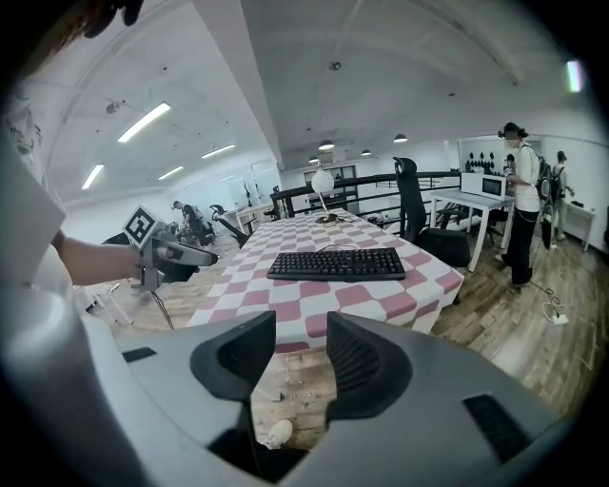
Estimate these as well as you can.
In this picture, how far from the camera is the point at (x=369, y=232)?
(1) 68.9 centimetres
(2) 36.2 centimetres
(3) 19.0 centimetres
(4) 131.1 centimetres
(1)
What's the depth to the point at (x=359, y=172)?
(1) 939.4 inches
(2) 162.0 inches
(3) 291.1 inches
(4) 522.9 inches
(3)
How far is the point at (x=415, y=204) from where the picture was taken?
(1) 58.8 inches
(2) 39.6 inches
(2)
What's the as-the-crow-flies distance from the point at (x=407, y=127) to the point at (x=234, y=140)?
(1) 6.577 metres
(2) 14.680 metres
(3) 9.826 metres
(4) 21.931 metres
(1)
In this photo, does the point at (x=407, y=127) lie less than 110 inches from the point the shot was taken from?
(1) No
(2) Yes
(1)
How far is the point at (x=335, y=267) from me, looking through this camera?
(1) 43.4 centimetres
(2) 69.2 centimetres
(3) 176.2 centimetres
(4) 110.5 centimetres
(1)
